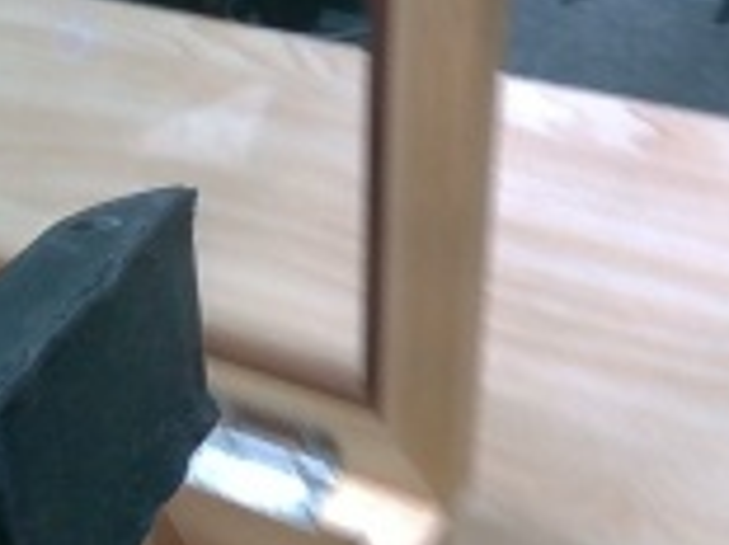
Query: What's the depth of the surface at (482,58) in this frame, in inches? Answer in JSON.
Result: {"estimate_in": 7.6}
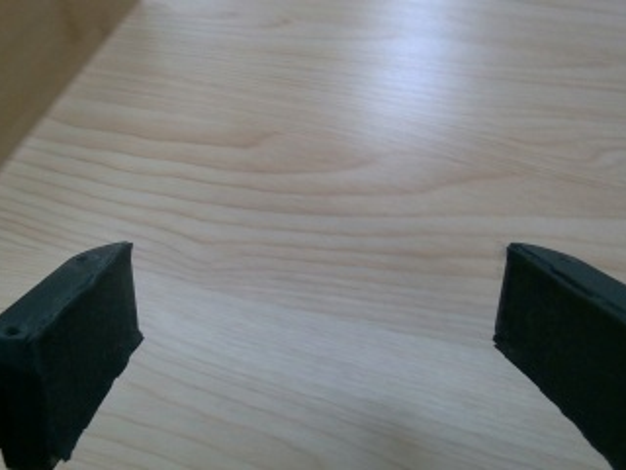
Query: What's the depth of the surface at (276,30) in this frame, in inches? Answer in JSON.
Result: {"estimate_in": 9.8}
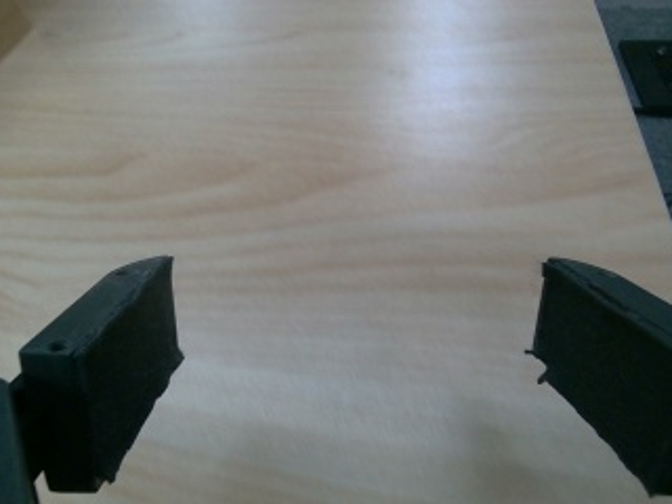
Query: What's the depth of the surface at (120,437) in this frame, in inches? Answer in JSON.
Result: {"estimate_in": 2.8}
